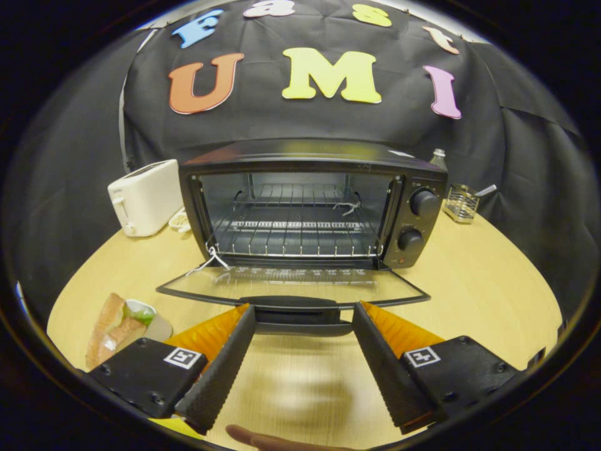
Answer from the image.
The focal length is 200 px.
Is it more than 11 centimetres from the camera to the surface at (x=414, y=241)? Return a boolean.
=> True
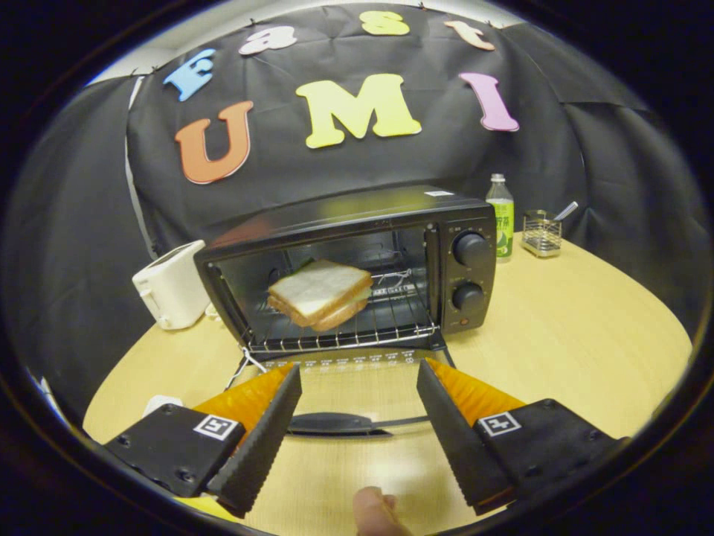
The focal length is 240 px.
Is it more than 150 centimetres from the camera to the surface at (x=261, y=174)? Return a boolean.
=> False
